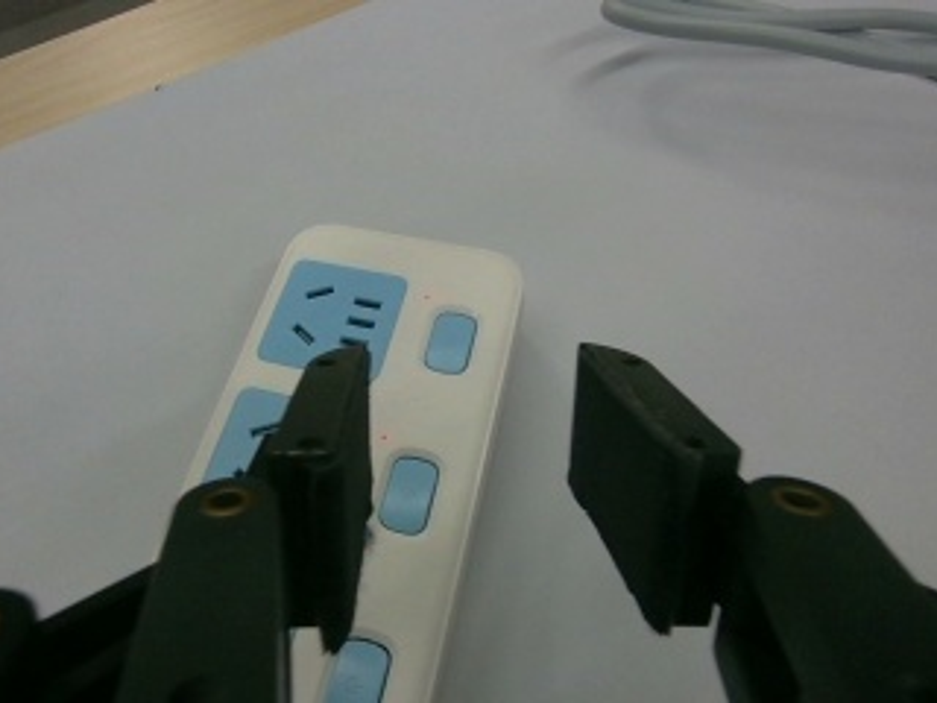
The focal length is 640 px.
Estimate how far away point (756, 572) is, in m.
0.062
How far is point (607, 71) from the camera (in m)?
0.257
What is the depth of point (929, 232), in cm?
21.1
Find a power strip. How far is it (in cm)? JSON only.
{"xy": [396, 294], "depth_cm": 17.7}
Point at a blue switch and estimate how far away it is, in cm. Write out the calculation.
Position in the image: (414, 475)
Endpoints: (398, 532), (419, 459)
Apparent size = sqrt((419 - 398)^2 + (532 - 459)^2) = 76 px
Physical size ≈ 1.8 cm
Depth = focal length * physical size / apparent size = 640 * 1.8 / 76 = 15.2 cm
